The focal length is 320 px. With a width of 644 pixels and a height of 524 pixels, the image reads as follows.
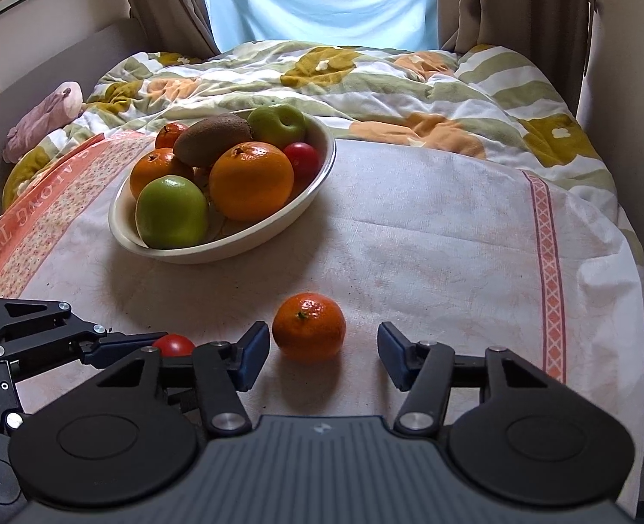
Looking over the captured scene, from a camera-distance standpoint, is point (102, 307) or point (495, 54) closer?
point (102, 307)

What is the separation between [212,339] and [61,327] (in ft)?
0.296

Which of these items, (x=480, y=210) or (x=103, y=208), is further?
(x=103, y=208)

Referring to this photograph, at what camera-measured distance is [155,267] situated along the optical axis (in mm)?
222

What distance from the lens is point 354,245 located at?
0.701 ft

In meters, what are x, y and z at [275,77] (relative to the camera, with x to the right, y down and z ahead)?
(-0.146, -0.571, 0.871)

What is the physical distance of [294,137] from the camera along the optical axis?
248mm

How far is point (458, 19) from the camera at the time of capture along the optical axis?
2.658 feet

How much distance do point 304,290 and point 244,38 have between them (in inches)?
65.69

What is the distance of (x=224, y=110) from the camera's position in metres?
0.786

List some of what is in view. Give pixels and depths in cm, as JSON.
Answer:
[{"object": "mandarin", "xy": [309, 326], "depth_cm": 14.7}, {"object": "flowered quilt", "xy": [359, 88], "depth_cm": 70.2}, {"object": "kiwi", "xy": [212, 139], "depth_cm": 21.6}]

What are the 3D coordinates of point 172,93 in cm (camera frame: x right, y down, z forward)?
(-53.0, -59.2, 92.6)

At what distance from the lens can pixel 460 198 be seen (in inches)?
9.06

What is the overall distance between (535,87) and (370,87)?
48.1 centimetres

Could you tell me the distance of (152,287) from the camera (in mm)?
210

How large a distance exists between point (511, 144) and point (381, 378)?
595mm

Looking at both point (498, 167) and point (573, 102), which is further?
point (573, 102)

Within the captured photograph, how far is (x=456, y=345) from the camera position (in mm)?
160
